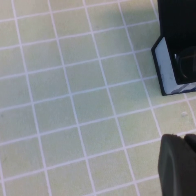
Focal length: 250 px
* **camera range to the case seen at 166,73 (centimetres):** 31
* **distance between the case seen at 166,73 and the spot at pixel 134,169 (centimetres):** 12
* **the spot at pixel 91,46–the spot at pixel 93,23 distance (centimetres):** 4
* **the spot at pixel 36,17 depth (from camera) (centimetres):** 34
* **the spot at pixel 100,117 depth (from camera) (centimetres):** 31
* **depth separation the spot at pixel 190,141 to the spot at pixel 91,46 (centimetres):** 23
